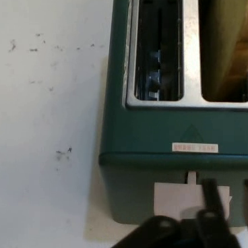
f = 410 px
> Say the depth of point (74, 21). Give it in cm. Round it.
Depth: 54 cm.
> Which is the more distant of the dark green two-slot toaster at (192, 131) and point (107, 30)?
That's point (107, 30).
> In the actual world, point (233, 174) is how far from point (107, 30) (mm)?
Roughly 318 mm.
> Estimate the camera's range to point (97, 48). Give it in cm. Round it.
The camera is 52 cm from point (97, 48).
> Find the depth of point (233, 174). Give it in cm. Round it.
Approximately 27 cm.
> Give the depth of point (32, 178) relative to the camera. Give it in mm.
About 435 mm from the camera.
